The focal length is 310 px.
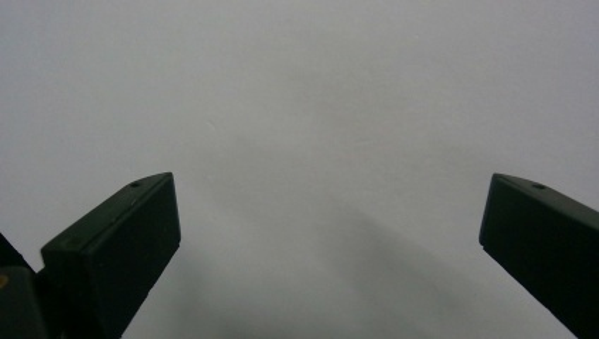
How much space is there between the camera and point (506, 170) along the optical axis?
0.484ft

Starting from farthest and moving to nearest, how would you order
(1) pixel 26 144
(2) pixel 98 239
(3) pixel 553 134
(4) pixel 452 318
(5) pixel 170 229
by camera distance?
1. (1) pixel 26 144
2. (3) pixel 553 134
3. (4) pixel 452 318
4. (5) pixel 170 229
5. (2) pixel 98 239

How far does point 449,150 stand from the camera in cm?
15.3

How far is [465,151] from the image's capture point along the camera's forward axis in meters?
0.152

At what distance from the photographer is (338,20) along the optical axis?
18.8 centimetres

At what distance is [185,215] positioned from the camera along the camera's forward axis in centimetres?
15.4

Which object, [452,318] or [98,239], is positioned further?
[452,318]

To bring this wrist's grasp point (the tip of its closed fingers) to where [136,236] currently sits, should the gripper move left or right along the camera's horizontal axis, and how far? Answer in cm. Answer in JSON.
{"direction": "left", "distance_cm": 4.5}

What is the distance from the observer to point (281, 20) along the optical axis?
7.54 inches

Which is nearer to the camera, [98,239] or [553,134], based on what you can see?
[98,239]

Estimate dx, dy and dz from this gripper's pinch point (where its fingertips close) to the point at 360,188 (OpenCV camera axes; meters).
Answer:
(0.022, 0.003, 0.039)

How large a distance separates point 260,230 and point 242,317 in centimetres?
3.9

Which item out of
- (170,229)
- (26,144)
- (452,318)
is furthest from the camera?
(26,144)

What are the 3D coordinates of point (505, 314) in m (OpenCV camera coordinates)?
(0.086, 0.061, 0.127)

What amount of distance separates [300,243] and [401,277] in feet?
0.157

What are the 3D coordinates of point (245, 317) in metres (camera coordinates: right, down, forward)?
(-0.024, 0.066, 0.136)

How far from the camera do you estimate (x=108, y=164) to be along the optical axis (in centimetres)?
16.8

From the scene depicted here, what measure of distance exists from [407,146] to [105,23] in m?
0.211

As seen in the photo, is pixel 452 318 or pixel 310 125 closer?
pixel 452 318

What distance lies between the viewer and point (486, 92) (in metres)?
0.162

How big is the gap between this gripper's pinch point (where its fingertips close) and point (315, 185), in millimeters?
41

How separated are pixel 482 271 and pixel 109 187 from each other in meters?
0.188

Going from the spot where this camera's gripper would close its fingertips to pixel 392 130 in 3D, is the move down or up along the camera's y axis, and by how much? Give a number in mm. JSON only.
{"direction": "up", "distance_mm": 27}

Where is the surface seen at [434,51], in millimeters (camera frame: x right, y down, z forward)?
(77, -67, 174)

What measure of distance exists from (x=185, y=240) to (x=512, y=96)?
0.183 meters

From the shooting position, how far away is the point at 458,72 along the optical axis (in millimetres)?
168

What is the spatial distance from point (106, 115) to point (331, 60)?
136 millimetres
